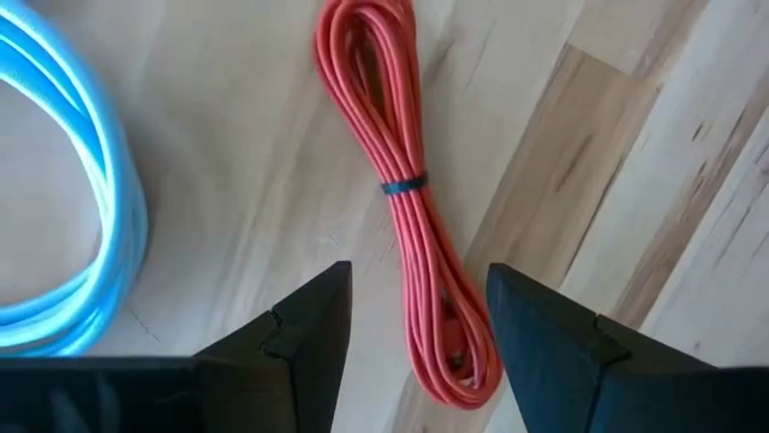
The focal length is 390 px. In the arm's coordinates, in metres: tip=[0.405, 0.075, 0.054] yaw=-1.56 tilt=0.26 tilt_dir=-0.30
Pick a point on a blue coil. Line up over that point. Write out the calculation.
Blue coil: at (54, 324)
Where the gripper would land: (408, 263)
Offset right in the image ≈ -0.120 m
Offset up in the image ≈ -0.018 m
Image right, in the arm's axes = (cos(yaw), sin(yaw)) = (cos(-1.56), sin(-1.56)) = (0.011, -1.000)
Image up, in the arm's axes = (-sin(yaw), cos(yaw)) = (1.000, 0.011)
Move = offset right × image right + offset up × image up = -0.120 × (0.011, -1.000) + (-0.018) × (1.000, 0.011) = (-0.019, 0.120) m
Target = tip + move = (0.405, 0.075) + (-0.019, 0.120) = (0.386, 0.195) m
Distance to move = √((-0.019)² + 0.120²) = 0.121 m
Lined up before moving (within 0.02 m)? 0.121 ≥ 0.02, so no
